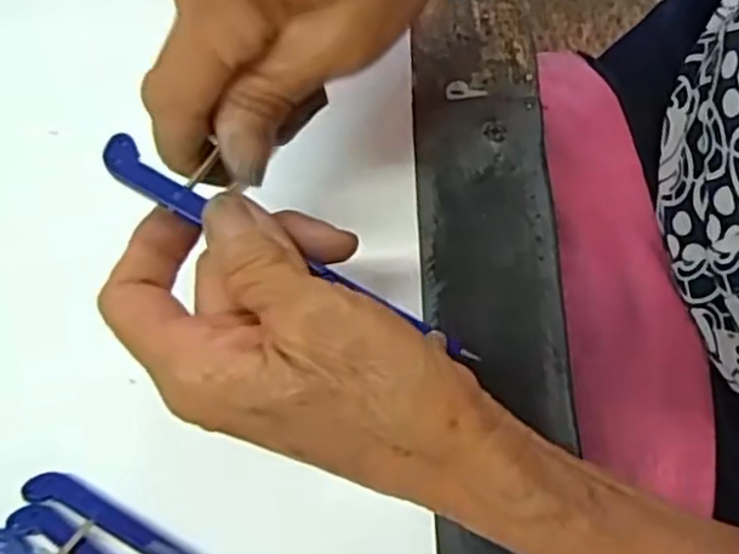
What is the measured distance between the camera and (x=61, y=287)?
31.7cm

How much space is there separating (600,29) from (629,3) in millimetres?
59

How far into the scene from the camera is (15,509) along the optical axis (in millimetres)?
288

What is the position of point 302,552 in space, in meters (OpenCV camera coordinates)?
(-0.023, 0.098, 0.280)

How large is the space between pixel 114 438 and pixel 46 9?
0.620 feet

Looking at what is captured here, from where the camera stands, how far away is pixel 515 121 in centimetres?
29.9

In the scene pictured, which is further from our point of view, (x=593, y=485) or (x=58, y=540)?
(x=58, y=540)

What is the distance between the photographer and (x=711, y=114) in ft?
0.972

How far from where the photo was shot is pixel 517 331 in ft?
0.913

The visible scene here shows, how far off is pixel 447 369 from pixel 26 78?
24.5cm

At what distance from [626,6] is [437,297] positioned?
93.6 centimetres

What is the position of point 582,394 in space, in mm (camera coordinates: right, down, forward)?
(94, 51, 326)

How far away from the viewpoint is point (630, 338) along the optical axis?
1.096 ft

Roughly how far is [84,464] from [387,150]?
0.162 meters

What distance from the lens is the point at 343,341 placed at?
18.9 cm

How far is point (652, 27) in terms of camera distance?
42.1cm

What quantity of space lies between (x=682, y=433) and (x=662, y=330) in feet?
0.153

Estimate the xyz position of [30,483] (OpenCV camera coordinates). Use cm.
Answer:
(-11.9, 7.4, 29.1)

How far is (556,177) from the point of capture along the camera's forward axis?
1.220 feet
